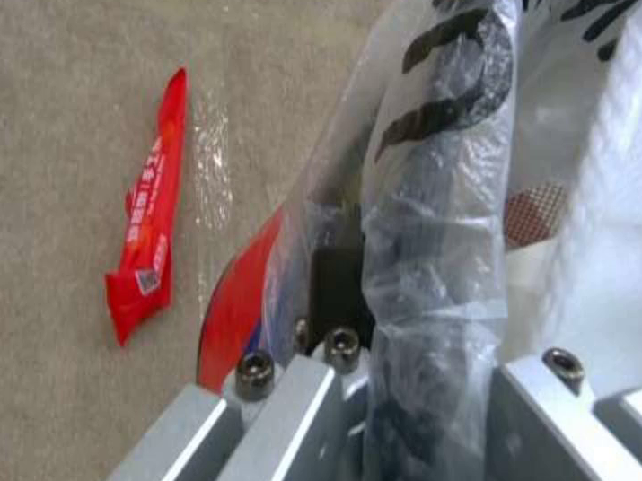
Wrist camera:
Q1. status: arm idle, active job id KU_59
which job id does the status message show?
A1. job id KU_59

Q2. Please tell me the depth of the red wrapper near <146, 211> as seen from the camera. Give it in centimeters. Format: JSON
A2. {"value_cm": 44.0}

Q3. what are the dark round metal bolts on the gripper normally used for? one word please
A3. fastening

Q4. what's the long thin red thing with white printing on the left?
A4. it's a small red wrapper or packet.

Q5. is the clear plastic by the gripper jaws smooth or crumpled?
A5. crumpled and bunched up

